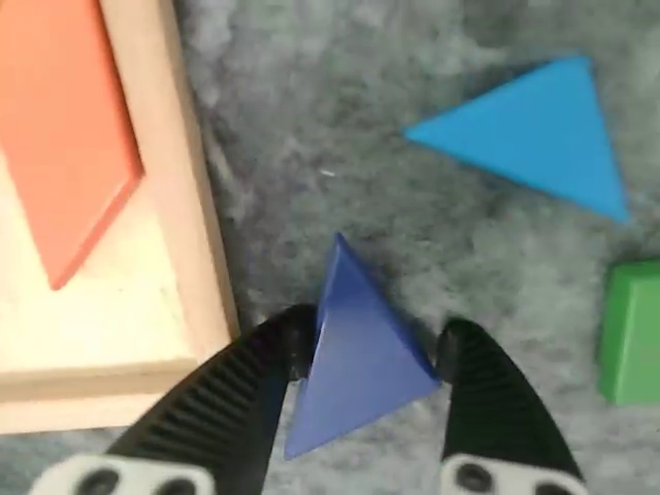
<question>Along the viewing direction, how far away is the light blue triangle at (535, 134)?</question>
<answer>8.6 cm.</answer>
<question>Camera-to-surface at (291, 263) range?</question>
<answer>11.0 cm.</answer>
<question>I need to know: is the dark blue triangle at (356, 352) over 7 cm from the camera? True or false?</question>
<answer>True.</answer>
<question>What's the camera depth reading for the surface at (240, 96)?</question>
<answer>9.4 cm.</answer>
